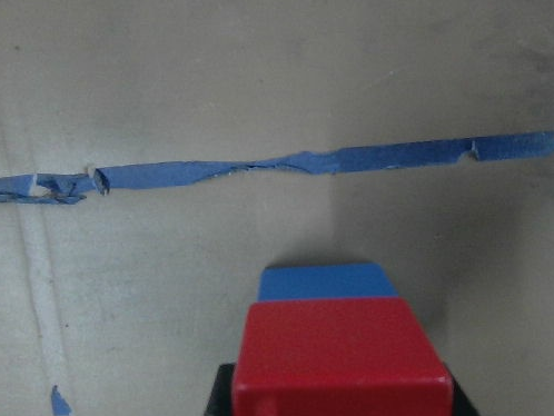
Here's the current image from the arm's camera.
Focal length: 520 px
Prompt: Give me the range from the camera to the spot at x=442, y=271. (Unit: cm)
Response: Roughly 21.6 cm

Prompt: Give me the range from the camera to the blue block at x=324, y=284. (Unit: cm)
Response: Roughly 19.5 cm

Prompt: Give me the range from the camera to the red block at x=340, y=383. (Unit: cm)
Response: Roughly 11.5 cm

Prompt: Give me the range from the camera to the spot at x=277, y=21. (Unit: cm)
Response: Roughly 19.6 cm

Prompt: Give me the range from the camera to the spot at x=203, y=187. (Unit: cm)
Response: Roughly 21.0 cm

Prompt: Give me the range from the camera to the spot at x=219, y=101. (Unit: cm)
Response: Roughly 20.3 cm

